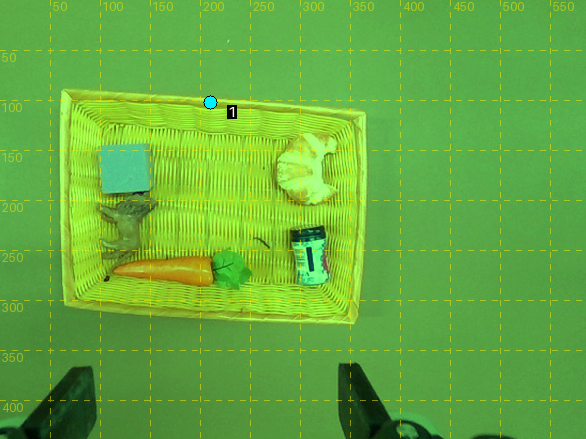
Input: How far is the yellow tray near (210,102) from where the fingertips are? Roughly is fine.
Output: 40 centimeters
